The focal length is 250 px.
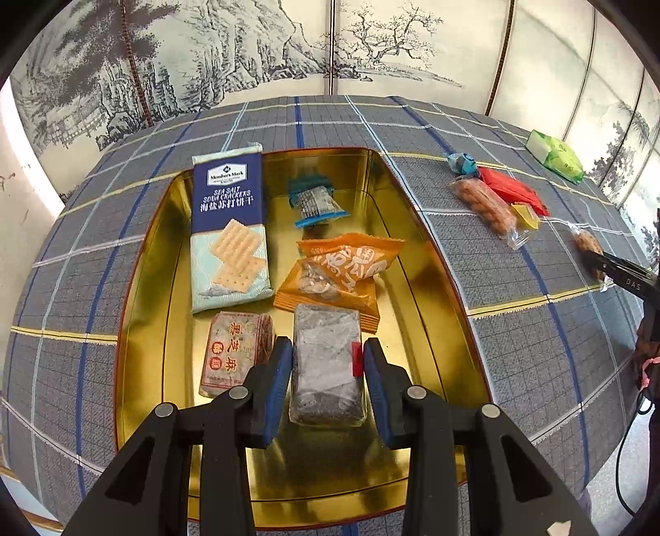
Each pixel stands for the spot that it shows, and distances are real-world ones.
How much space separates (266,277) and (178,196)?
0.11m

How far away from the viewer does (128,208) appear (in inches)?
9.10

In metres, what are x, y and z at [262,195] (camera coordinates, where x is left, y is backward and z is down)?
(0.046, -0.165, -0.059)

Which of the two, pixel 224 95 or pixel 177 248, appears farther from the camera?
pixel 224 95

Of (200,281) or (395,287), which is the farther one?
(395,287)

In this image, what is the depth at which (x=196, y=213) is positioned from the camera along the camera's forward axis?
0.16m

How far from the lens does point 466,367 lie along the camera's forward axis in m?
0.11

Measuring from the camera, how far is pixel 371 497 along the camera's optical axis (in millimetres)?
102

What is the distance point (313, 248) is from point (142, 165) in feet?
1.16

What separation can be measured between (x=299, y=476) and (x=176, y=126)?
57.2cm

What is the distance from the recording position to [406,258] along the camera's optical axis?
17.0 centimetres

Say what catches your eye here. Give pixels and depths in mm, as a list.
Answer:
- orange bag (346,268): 147 mm
- blue soda cracker pack (229,231): 158 mm
- small blue-edged packet (315,204): 189 mm
- gold tin (416,255): 154 mm
- brown sesame bar (233,354): 123 mm

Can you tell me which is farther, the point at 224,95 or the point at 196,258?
the point at 224,95

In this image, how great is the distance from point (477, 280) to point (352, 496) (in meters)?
0.18

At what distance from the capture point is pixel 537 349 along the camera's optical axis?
148 millimetres

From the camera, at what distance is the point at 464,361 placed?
0.11 m

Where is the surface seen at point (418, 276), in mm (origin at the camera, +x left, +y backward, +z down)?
(-57, -155, -3)

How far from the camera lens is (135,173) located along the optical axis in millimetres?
279
